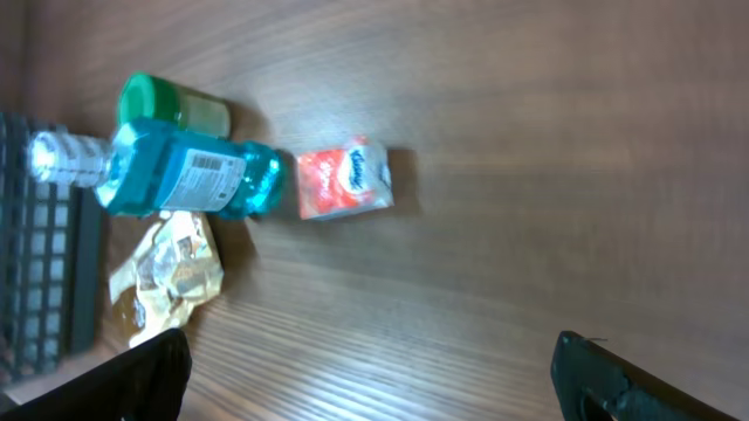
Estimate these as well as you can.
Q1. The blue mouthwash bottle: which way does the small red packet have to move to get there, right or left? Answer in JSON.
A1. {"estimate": "left"}

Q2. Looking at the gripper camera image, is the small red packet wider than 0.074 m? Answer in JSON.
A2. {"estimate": false}

